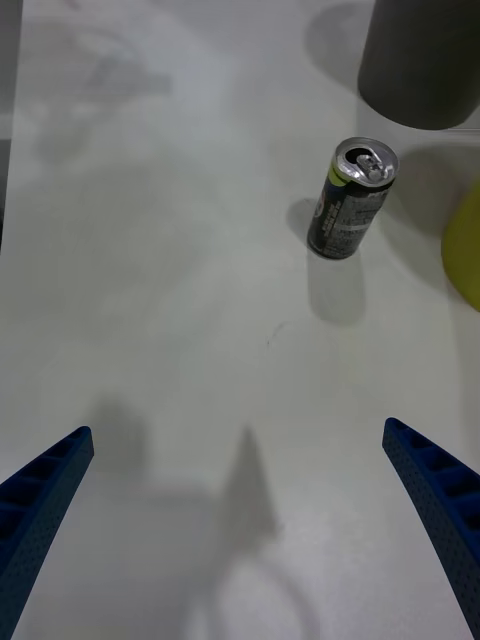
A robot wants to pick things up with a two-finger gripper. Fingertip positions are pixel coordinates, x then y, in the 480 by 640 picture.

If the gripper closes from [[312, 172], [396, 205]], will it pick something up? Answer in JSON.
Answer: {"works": true}

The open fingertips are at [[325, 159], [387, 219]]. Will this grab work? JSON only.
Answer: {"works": true}

